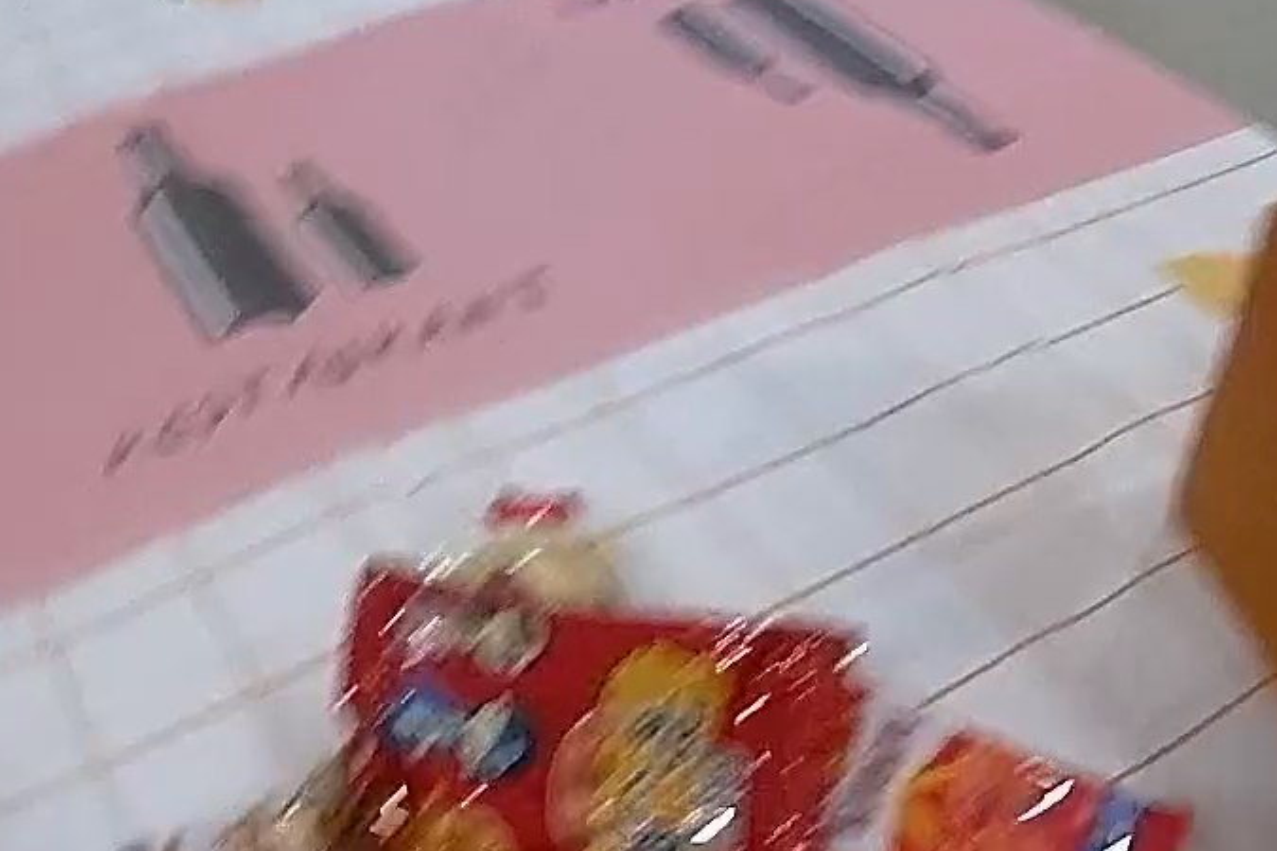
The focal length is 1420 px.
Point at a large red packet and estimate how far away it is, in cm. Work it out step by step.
Position in the image: (629, 785)
Endpoints: (352, 742), (830, 809)
Apparent size = sqrt((830 - 352)^2 + (809 - 742)^2) = 483 px
Actual size ≈ 11.4 cm
Depth = focal length * actual size / apparent size = 1420 * 11.4 / 483 = 33.5 cm
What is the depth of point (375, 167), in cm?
56.0
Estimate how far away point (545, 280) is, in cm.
50.1
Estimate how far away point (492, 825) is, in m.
0.324
